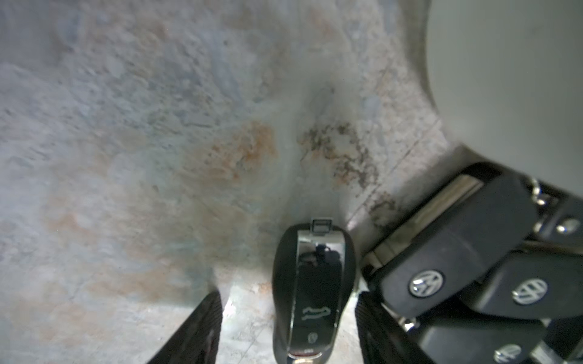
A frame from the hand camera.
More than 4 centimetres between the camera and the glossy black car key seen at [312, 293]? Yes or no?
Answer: Yes.
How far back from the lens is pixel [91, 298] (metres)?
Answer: Close to 0.092 metres.
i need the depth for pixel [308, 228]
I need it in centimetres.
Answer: About 8.1 centimetres.
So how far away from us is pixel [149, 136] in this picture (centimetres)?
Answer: About 6.8 centimetres from the camera.
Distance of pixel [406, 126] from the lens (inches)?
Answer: It's 2.8 inches away.
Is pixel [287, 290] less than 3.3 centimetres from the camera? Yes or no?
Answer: No.
